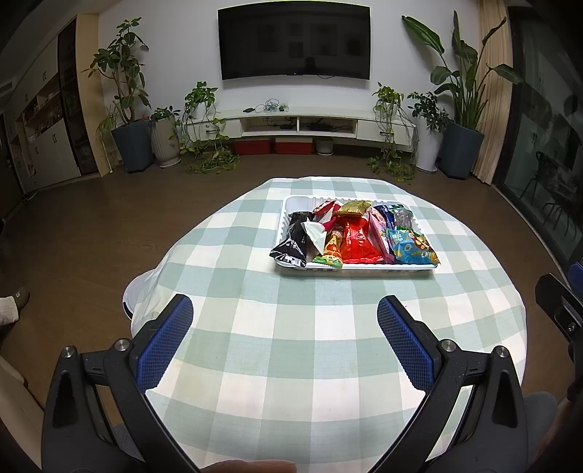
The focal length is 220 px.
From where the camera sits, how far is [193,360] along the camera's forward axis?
23.1 centimetres

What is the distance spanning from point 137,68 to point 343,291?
244.9 cm

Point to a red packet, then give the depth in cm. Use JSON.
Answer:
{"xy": [359, 242], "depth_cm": 34.6}

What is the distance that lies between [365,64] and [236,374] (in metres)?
2.222

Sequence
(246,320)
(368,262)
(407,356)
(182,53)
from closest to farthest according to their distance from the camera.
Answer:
1. (407,356)
2. (246,320)
3. (368,262)
4. (182,53)

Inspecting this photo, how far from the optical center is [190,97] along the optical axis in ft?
5.237

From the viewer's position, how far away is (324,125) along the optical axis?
6.044ft

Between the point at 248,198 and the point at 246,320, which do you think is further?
the point at 248,198

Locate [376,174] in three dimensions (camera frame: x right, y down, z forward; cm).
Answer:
(73.6, -46.5, 165.4)

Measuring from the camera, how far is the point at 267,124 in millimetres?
1908

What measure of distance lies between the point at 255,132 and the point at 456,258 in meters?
1.852

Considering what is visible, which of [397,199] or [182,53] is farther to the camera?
[182,53]

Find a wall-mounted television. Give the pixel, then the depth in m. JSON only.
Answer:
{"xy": [294, 42], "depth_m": 1.423}

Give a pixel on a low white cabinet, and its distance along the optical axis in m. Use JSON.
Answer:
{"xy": [310, 122], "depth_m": 1.802}

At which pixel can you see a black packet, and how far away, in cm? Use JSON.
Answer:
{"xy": [293, 242], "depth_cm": 33.5}

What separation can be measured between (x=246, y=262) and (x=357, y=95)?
2.025 meters

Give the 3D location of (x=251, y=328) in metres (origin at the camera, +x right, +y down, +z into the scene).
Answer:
(-0.042, 0.124, 0.272)

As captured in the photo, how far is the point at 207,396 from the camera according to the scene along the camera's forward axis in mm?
198

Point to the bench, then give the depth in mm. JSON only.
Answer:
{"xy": [255, 364], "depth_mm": 234}

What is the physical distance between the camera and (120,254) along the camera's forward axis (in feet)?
3.451

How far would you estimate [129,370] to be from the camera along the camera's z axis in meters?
0.050

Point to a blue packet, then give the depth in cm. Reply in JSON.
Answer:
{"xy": [410, 249], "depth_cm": 31.2}

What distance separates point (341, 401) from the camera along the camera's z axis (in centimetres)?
19.4
